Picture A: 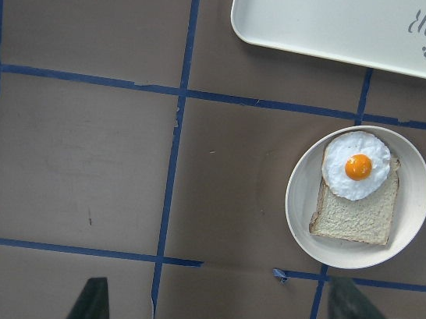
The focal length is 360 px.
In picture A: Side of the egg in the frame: right.
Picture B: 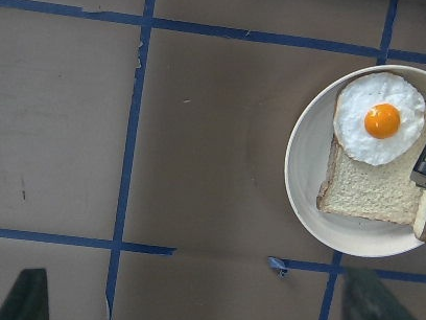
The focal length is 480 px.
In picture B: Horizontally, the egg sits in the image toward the right.
